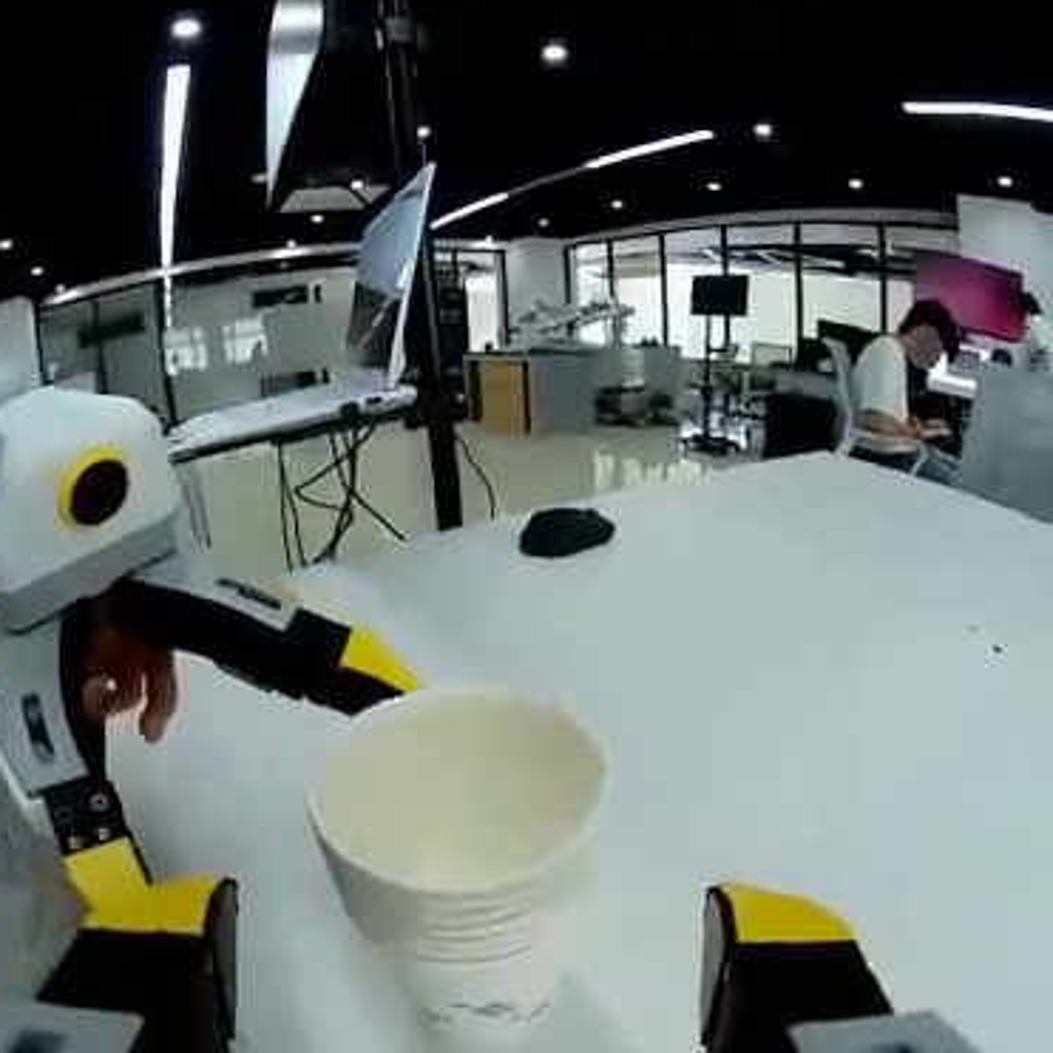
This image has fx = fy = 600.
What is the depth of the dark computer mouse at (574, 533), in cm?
60.7
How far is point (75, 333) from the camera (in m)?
4.77
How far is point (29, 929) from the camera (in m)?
0.19
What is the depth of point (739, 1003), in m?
0.07
